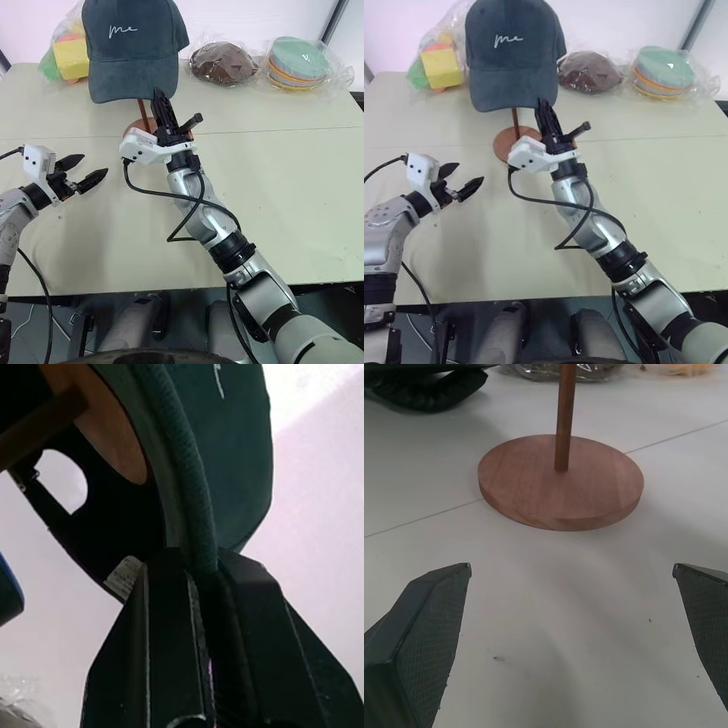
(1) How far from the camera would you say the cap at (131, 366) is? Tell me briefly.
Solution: Looks like 0.077 metres.
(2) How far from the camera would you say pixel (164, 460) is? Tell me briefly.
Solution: Looks like 0.083 metres.
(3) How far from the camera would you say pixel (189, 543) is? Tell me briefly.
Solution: Looks like 0.087 metres.
